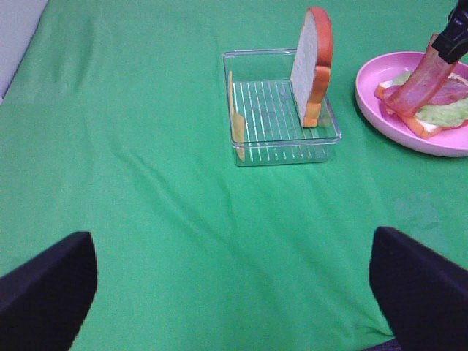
Prompt: If the right side of the image is trimmed away right up to the gripper, is the bacon @ (433, 71) removed?
Response: yes

Prompt: Which half of the picture would contain the bacon @ (433, 71), left or right, after a flip that keeps the left and right edges where they are?
Response: right

Prompt: Is the bread slice @ (311, 73) inside a full-height crop that spans from the image's right edge to the gripper?
Response: yes

